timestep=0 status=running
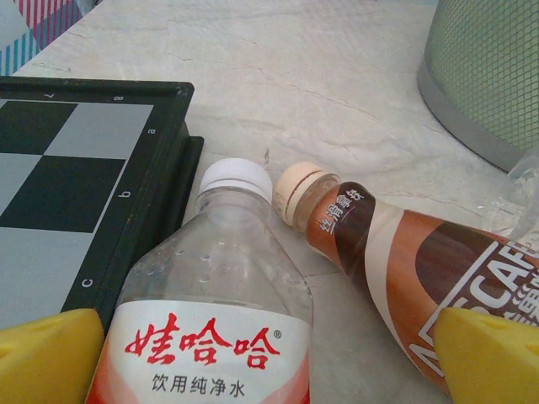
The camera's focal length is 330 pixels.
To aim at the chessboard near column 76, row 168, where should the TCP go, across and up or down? 8cm to the left / 2cm up
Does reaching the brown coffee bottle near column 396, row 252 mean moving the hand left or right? right
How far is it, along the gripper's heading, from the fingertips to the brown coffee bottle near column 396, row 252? about 3cm
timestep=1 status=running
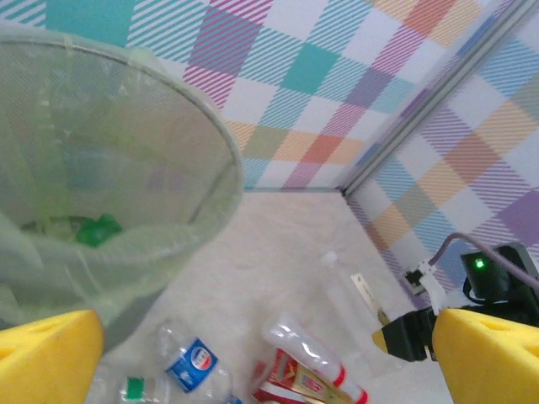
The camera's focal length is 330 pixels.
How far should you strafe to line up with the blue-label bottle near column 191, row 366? 9cm to the left
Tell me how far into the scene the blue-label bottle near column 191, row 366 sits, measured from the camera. about 41cm
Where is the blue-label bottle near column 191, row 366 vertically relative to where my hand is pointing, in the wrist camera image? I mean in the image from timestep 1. 29cm down
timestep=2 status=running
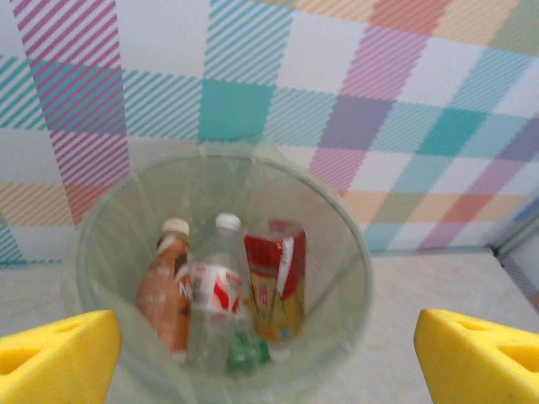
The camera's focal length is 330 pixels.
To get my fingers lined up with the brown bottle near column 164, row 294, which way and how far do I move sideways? 10cm to the left
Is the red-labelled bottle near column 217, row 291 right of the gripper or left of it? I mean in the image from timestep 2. left
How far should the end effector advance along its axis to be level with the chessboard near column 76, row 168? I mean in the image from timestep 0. about 7cm
